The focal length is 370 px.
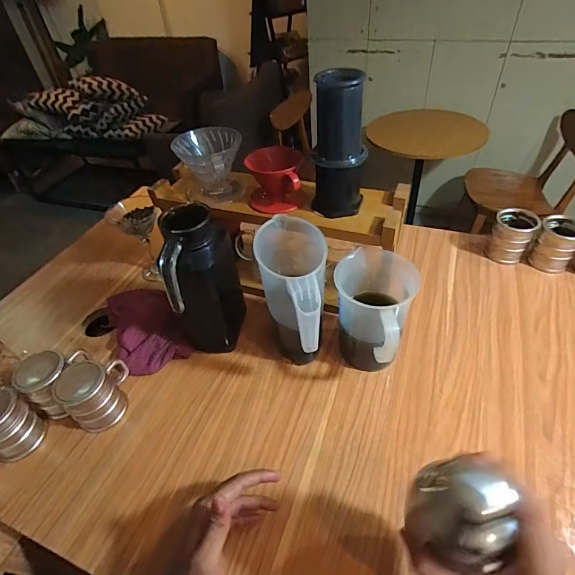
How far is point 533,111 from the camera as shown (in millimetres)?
2043

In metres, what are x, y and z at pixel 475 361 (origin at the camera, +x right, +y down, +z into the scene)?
(0.308, 0.121, 0.600)

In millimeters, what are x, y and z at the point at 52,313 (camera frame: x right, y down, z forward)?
(-484, 53, 757)

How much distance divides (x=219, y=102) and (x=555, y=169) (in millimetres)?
1867

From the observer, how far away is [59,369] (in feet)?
1.807

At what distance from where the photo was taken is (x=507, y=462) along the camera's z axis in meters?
0.489

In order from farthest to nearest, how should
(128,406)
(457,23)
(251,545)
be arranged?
(457,23) → (128,406) → (251,545)

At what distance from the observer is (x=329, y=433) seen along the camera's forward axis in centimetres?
53.5

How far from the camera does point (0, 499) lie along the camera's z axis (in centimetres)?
50.4

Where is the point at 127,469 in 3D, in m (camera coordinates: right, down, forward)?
(-0.227, 0.258, 0.521)

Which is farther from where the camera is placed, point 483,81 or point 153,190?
point 483,81

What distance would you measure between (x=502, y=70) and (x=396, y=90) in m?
0.559

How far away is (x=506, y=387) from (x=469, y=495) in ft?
1.175

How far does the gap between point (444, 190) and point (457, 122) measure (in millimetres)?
594

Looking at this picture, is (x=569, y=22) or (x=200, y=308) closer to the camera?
(x=200, y=308)

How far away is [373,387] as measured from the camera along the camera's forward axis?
0.582m

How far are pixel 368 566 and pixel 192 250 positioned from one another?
443mm

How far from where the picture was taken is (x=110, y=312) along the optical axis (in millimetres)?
751

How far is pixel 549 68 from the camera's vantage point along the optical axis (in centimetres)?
189.9

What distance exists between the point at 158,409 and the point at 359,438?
1.039ft

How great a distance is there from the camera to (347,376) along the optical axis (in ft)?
1.971

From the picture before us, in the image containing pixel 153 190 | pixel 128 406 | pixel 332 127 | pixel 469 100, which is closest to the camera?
pixel 332 127

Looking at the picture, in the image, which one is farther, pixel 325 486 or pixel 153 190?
pixel 153 190
